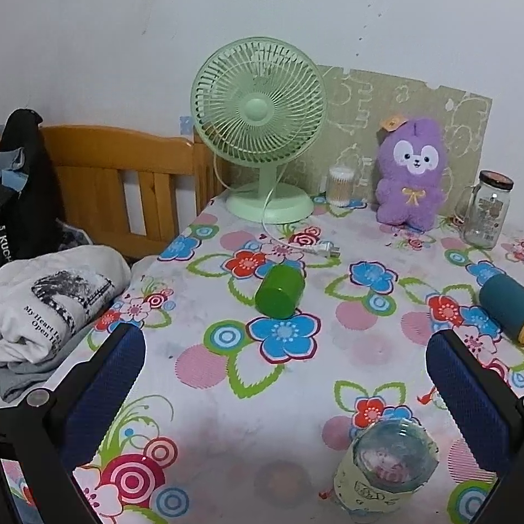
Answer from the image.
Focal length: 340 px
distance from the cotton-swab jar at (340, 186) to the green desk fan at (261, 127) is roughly 10 inches
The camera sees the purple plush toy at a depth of 24 inches.
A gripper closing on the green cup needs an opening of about 2 inches.
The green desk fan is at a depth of 20 inches.
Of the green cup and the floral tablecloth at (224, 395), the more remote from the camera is the green cup.
